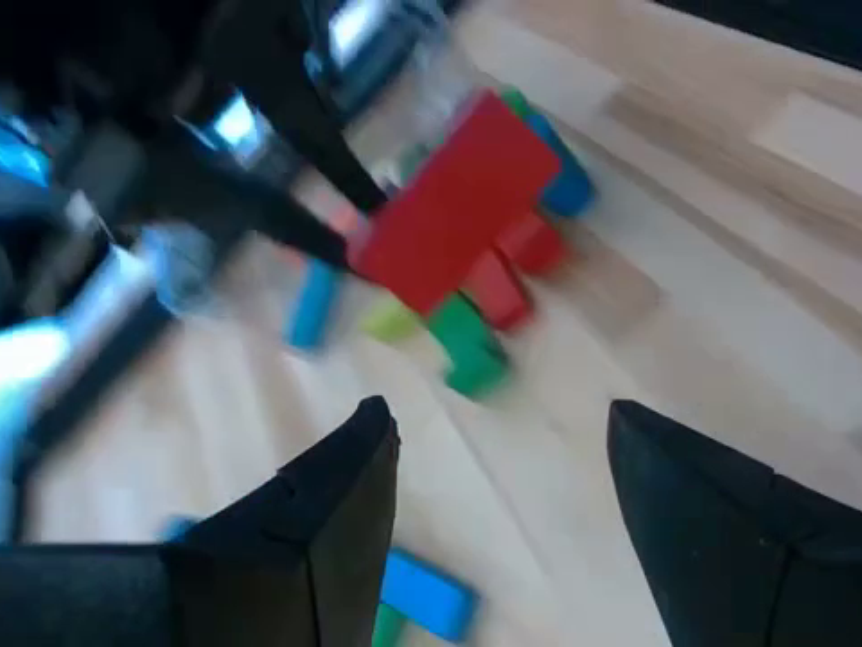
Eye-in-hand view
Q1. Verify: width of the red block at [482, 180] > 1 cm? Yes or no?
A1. Yes.

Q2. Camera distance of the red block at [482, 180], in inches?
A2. Depth: 6.5 in.

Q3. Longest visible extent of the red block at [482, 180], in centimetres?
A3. I'd guess 6.1 cm.

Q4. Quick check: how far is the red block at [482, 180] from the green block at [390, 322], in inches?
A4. 8.9 in

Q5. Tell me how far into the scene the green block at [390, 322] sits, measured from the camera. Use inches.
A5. Maybe 15.1 in.

